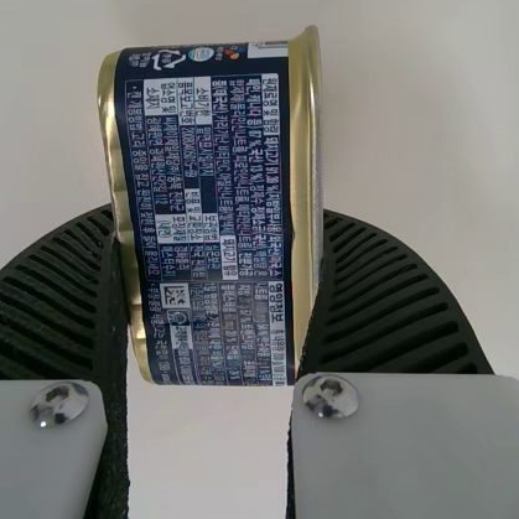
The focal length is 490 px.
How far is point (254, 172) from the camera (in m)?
0.101
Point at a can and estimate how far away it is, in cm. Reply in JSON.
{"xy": [217, 208], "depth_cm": 10.4}
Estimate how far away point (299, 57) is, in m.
0.096
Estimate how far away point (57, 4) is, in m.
0.186
